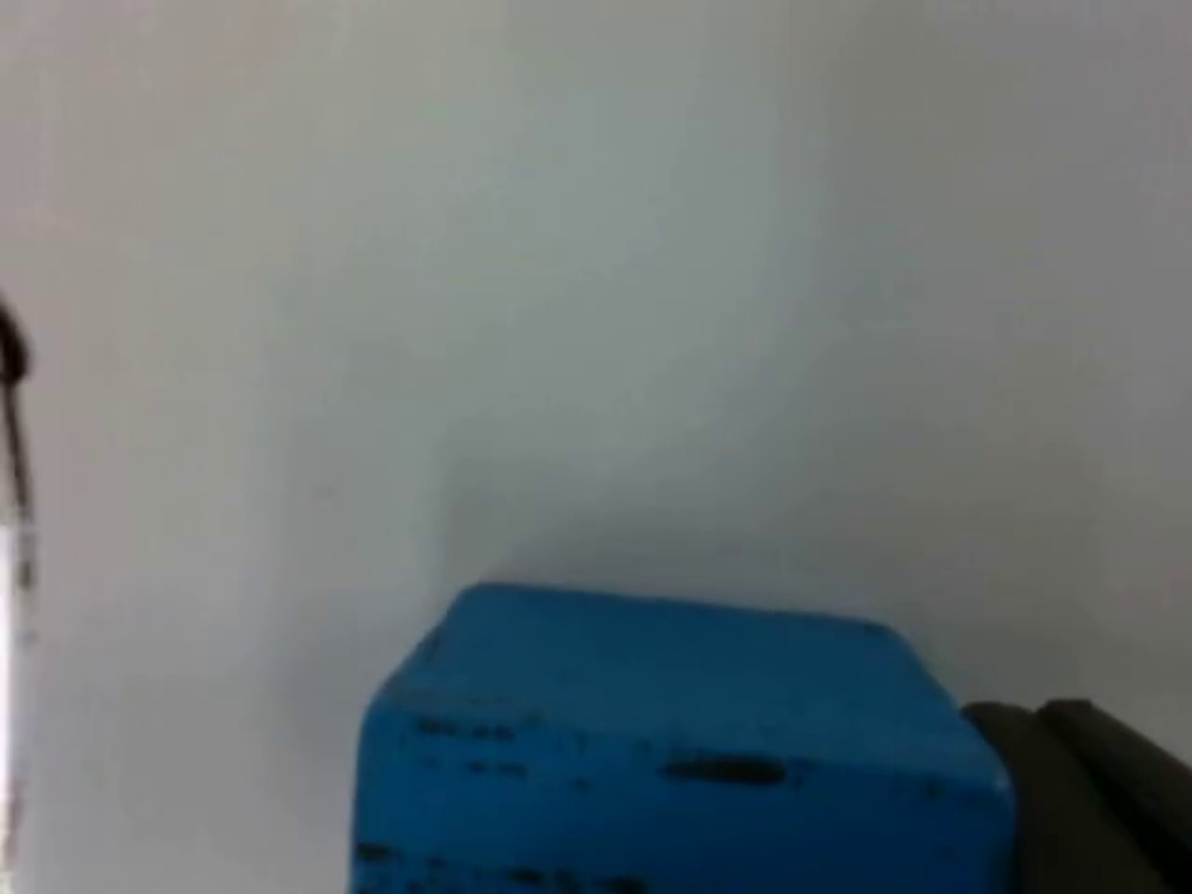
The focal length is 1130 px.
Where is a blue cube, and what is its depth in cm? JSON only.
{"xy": [680, 747], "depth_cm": 9.2}
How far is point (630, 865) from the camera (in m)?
0.092
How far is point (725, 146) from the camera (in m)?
0.133
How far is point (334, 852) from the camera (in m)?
0.143
